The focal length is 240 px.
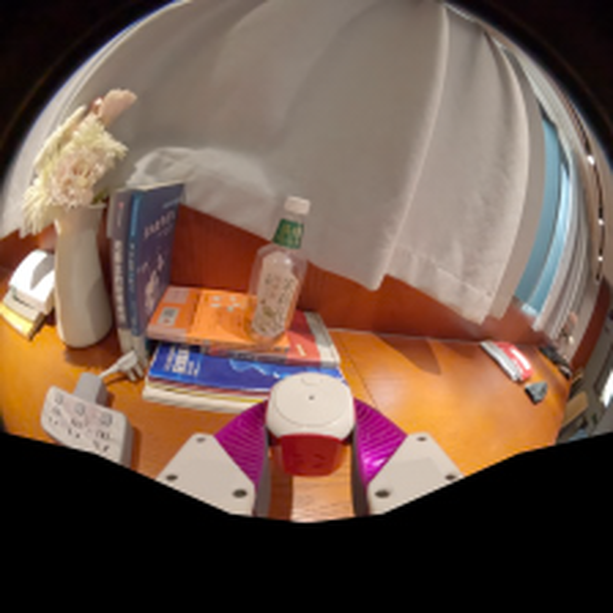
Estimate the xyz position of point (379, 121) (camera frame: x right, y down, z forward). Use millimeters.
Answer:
(109, -278, 268)

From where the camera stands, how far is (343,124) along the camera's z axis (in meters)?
0.297

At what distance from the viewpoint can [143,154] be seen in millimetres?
279

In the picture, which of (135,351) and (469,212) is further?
(469,212)

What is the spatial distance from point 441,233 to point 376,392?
35.4 centimetres

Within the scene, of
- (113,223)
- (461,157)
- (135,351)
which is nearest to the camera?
(113,223)

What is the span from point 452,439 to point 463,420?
0.266ft

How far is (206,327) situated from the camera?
0.340 m

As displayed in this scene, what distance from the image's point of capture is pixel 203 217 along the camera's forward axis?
1.225 ft

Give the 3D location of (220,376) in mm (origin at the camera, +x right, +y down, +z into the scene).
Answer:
(-118, 96, 303)

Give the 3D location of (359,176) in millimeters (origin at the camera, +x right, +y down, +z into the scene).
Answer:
(78, -191, 312)

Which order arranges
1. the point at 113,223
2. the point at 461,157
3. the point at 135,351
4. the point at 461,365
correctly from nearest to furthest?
the point at 113,223 → the point at 135,351 → the point at 461,157 → the point at 461,365

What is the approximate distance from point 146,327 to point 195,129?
1.127ft

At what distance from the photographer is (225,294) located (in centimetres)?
43.7

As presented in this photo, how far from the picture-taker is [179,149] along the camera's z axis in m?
0.302

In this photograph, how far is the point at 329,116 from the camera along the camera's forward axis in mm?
303

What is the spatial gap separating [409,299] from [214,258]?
0.474m

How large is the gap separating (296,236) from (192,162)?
238 mm

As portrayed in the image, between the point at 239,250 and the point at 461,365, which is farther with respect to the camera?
the point at 461,365

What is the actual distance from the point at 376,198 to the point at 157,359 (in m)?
0.386

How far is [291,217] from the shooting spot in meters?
0.287

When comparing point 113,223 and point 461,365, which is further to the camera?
point 461,365

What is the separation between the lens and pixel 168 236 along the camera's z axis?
329 millimetres
